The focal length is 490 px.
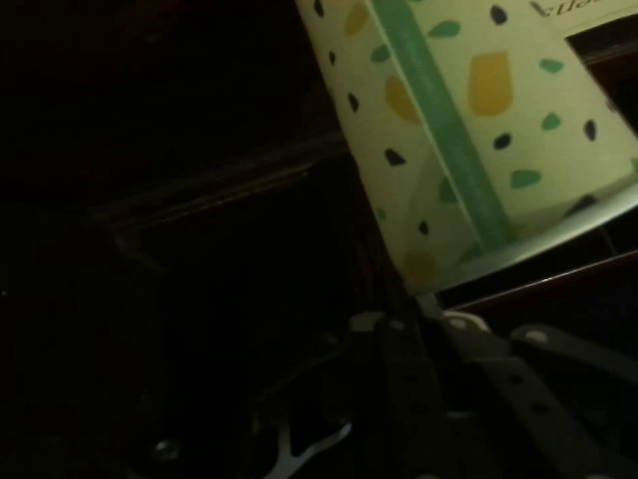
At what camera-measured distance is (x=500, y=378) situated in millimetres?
93

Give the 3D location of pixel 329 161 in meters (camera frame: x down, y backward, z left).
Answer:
(-0.056, -0.352, -0.007)

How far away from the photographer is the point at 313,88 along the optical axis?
26.6 centimetres

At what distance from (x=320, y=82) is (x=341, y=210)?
10.4 centimetres

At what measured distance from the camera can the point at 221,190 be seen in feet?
1.147

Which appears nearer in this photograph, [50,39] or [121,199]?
[50,39]

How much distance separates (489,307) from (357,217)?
0.356ft

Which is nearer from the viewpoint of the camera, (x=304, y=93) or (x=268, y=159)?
(x=304, y=93)

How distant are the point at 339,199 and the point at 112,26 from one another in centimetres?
19.3

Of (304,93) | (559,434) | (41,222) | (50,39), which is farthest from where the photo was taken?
(41,222)

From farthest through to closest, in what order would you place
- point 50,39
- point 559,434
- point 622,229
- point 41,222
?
point 622,229 → point 41,222 → point 50,39 → point 559,434

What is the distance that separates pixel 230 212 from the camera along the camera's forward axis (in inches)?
14.94

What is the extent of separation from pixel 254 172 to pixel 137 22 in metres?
0.157

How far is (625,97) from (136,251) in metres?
0.415

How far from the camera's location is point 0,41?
0.176 m

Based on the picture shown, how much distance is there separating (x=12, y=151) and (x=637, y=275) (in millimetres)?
380

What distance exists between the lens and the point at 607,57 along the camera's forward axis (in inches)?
13.54

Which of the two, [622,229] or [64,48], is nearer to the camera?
[64,48]

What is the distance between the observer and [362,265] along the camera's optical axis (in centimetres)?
33.1

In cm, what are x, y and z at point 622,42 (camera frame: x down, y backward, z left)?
(-13.2, -32.9, -20.3)

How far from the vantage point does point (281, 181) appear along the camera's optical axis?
0.360 m

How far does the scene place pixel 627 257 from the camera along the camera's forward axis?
33.0cm

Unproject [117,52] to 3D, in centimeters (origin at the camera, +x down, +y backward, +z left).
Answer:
(-7.6, -19.9, 8.2)
